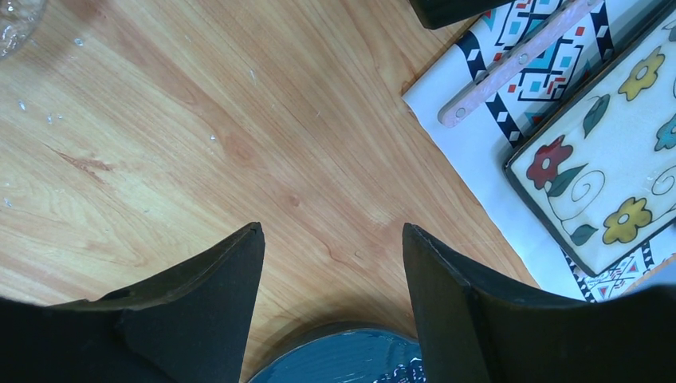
(1) The distance from the gripper fingertips to the floral plate seen at [590, 171] is what? Give it in cm. Round it.
Solution: 24 centimetres
